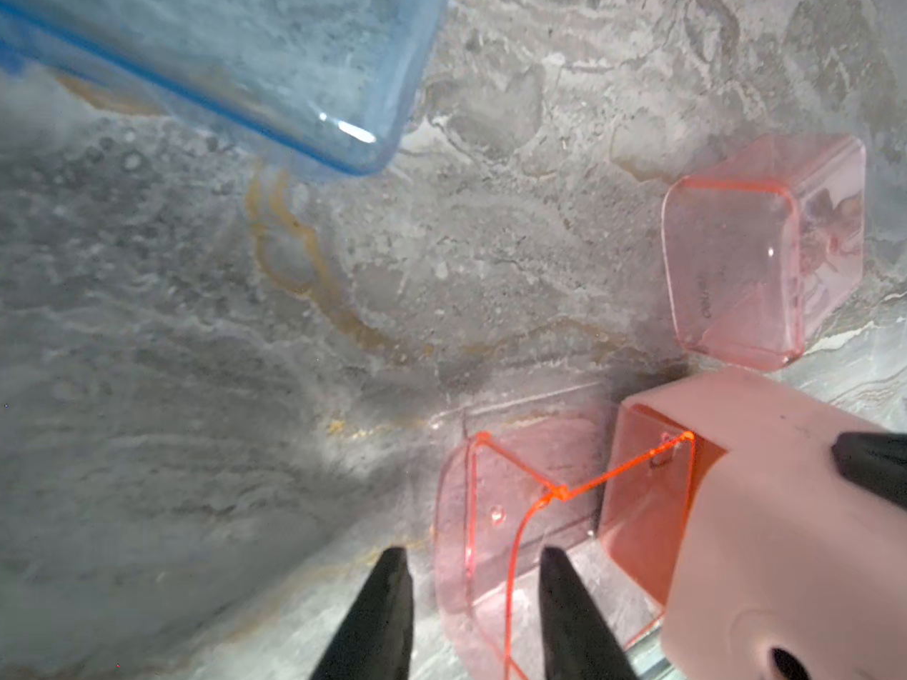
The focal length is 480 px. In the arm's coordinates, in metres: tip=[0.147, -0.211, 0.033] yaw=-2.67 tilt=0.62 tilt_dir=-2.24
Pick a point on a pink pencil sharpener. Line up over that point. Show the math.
Pink pencil sharpener: pixel (823, 568)
Where the gripper would land: (420, 511)
Offset right in the image ≈ 0.053 m
Offset up in the image ≈ 0.004 m
Image right, in the arm's axes = (cos(yaw), sin(yaw)) = (cos(-2.67), sin(-2.67)) = (-0.891, -0.454)
Image up, in the arm's axes = (-sin(yaw), cos(yaw)) = (0.454, -0.891)
Move = offset right * image right + offset up * image up = 0.053 * (-0.891, -0.454) + 0.004 * (0.454, -0.891) = (-0.045, -0.028) m
New position = tip + move = (0.147, -0.211) + (-0.045, -0.028) = (0.102, -0.239) m
Distance to move = sqrt((-0.045)^2 + (-0.028)^2) = 0.053 m
Already lined up (within 0.02 m)? 0.053 >= 0.02, so no
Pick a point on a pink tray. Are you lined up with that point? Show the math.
Pink tray: pixel (489, 531)
Where the gripper would land: (420, 511)
Offset right in the image ≈ 0.020 m
Offset up in the image ≈ -0.014 m
Image right, in the arm's axes = (cos(yaw), sin(yaw)) = (cos(-2.67), sin(-2.67)) = (-0.891, -0.454)
Image up, in the arm's axes = (-sin(yaw), cos(yaw)) = (0.454, -0.891)
Move = offset right * image right + offset up * image up = 0.020 * (-0.891, -0.454) + (-0.014) * (0.454, -0.891) = (-0.024, 0.003) m
New position = tip + move = (0.147, -0.211) + (-0.024, 0.003) = (0.123, -0.208) m
Distance to move = sqrt((-0.024)^2 + 0.003^2) = 0.024 m
Lined up (within 0.02 m)? 0.024 >= 0.02, so no
